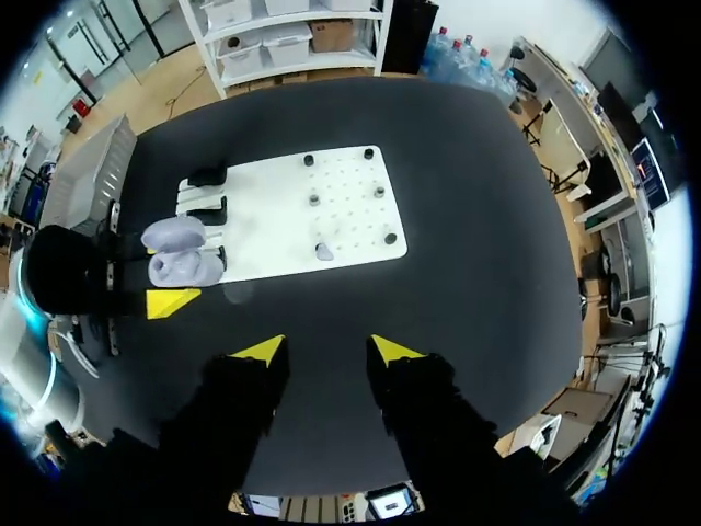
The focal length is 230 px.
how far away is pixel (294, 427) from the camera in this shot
0.218 meters.

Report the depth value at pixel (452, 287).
0.260 meters.

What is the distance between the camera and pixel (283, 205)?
0.271 meters.

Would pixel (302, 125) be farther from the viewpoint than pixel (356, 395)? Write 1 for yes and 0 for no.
1

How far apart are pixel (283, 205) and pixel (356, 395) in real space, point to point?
0.240 meters.

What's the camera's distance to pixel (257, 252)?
0.258 meters.

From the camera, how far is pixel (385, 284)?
0.259 meters.

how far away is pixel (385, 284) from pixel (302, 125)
0.257 meters.

